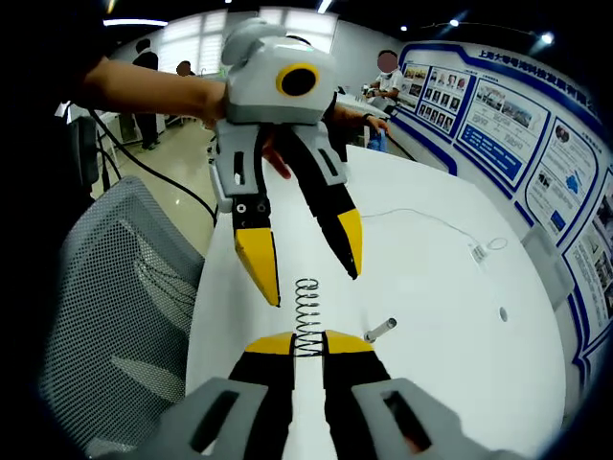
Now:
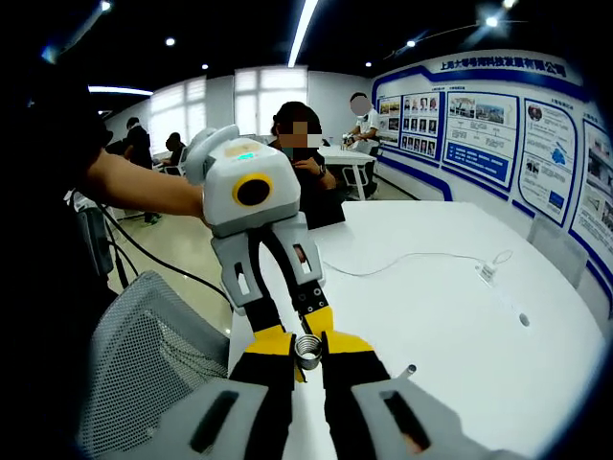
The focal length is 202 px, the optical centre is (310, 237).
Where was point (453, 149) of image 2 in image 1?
[470, 131]
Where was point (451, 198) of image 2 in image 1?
[456, 174]
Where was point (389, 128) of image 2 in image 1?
[409, 93]
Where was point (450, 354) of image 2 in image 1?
[429, 320]
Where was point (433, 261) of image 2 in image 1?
[428, 223]
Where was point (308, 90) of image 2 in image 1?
[335, 38]
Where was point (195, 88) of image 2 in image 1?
[214, 20]
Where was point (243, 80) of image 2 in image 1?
[267, 17]
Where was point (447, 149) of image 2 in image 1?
[464, 129]
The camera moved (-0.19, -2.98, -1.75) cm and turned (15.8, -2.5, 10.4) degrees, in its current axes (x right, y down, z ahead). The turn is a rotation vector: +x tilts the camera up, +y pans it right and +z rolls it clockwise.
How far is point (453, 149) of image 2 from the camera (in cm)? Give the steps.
Same point in image 1: (470, 131)
Lens distortion: too large to triangulate
Depth ≈ 197.2 cm
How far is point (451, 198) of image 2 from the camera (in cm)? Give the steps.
Same point in image 1: (456, 174)
Lens distortion: too large to triangulate
Depth ≈ 222.8 cm
